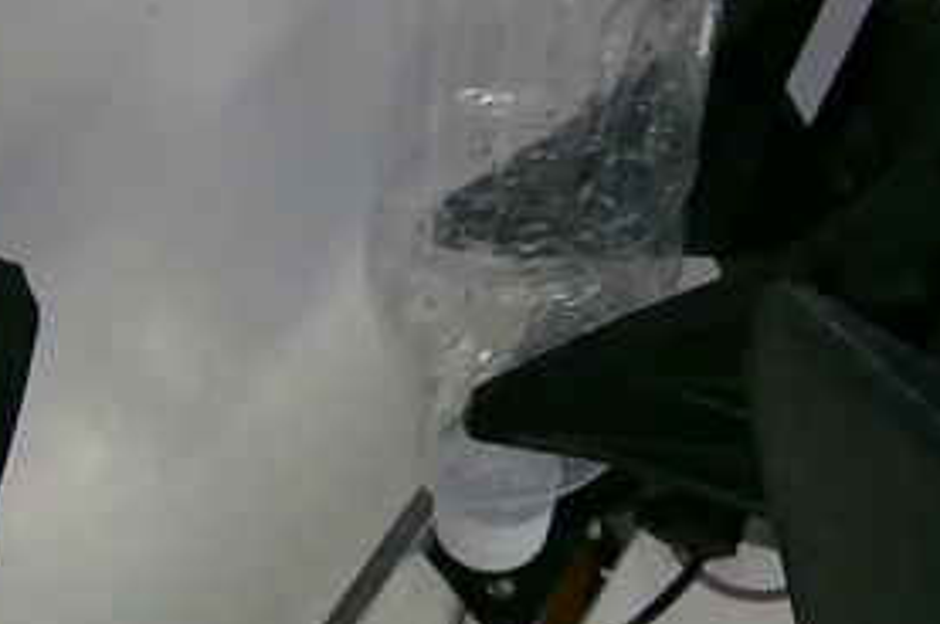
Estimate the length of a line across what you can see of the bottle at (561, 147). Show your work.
Actual size ≈ 5.8 cm
Edges: (388, 137), (696, 156)
Apparent size = √((696 − 388)² + (156 − 137)²) = 309 px
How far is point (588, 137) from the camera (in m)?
0.24
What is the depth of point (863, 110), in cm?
28.8
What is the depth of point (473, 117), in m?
0.24
